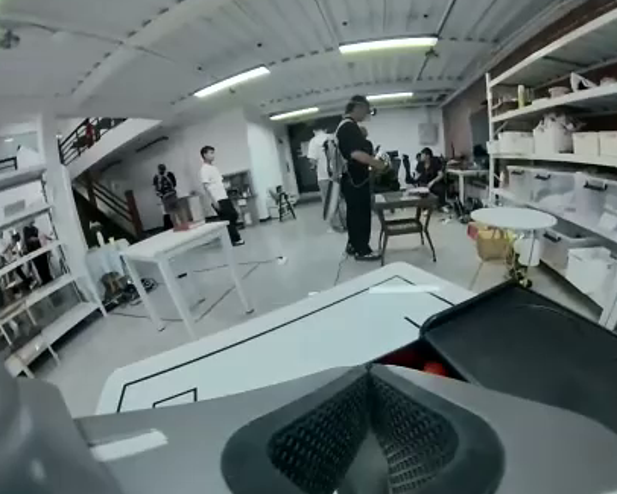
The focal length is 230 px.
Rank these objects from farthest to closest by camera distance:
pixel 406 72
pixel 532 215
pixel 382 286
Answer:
1. pixel 406 72
2. pixel 532 215
3. pixel 382 286

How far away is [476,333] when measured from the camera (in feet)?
0.53

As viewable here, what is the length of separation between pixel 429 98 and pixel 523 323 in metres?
6.40

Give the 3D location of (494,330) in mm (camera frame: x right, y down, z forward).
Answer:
(164, 77, 155)

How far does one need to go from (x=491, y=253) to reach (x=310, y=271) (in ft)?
6.21

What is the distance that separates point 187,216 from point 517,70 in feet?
21.95

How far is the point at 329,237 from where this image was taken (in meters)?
3.46

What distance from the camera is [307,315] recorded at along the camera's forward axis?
0.38 meters

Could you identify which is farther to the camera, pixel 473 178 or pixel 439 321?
pixel 473 178

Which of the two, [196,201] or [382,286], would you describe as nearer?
[382,286]

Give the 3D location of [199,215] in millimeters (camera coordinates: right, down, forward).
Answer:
(-2778, -802, 5855)

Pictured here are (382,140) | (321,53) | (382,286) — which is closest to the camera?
(382,286)

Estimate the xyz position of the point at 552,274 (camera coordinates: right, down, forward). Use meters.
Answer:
(2.043, 0.231, 1.255)

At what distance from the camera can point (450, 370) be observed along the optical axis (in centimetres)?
15.3

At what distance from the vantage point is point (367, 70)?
376.0cm

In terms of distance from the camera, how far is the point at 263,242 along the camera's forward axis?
12.815 feet

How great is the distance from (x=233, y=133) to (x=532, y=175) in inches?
221.50

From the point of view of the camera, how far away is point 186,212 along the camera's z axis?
18.745 feet

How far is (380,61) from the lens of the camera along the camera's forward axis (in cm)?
336.7

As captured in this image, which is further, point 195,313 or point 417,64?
point 417,64

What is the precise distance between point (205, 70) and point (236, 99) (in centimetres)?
160.5

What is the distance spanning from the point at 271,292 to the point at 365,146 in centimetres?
163.8

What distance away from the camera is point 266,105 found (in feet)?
17.45
